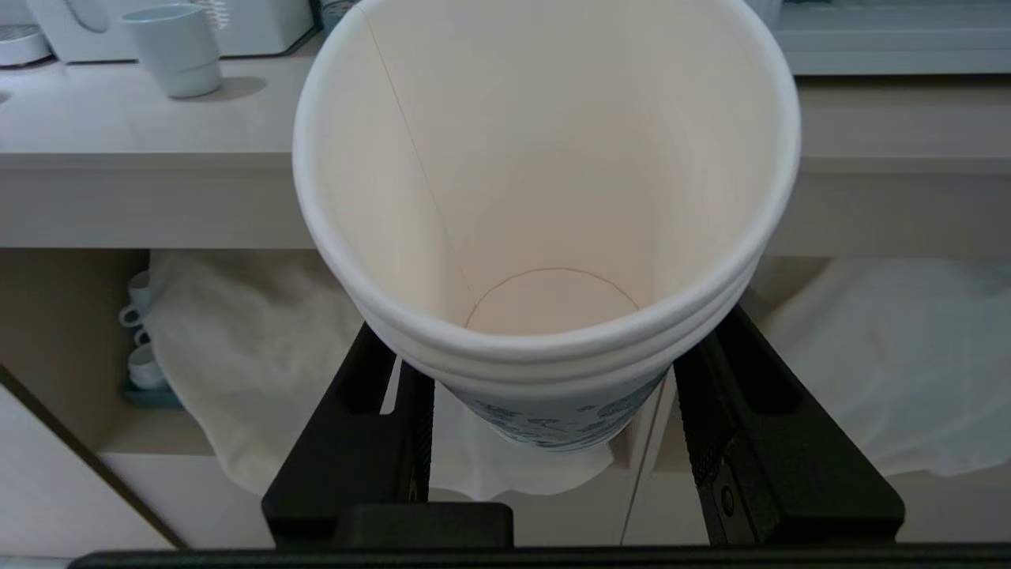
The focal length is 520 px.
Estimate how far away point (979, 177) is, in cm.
39.7
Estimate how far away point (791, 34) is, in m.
0.461
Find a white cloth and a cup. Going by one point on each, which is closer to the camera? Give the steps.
White cloth: at (254, 321), depth: about 74.3 cm
Cup: at (170, 32), depth: about 48.4 cm
Comparison: 48.4 < 74.3
Closer: cup
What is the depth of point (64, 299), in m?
0.725
